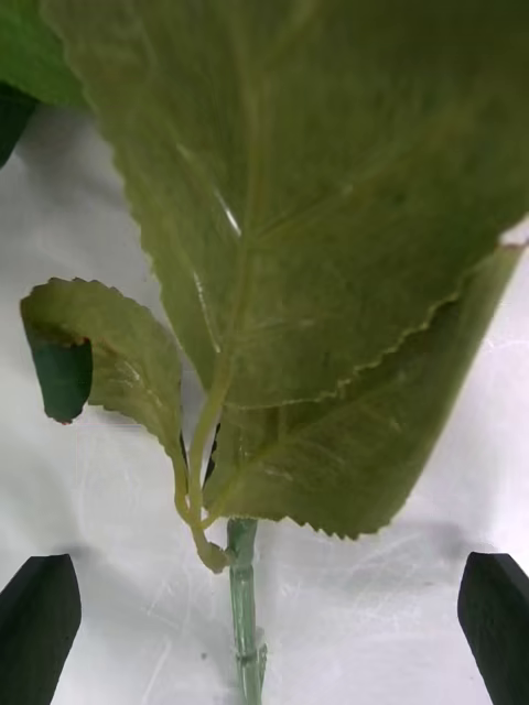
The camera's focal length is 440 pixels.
Looking at pixel (142, 258) and the thin stem at (244, 617), what sits nearer the lens is pixel (142, 258).
From where the picture was taken, pixel (430, 572) is about 10.4 centimeters away.
Along the camera's viewing axis, pixel (398, 579) is 10.5 centimeters out.
The distance between the lens and pixel (452, 437) is 9.0 centimeters.
Measured from the camera, pixel (56, 269) is 7.9 centimeters away.
The z-distance from the camera to pixel (409, 644) is 11.3 centimeters.
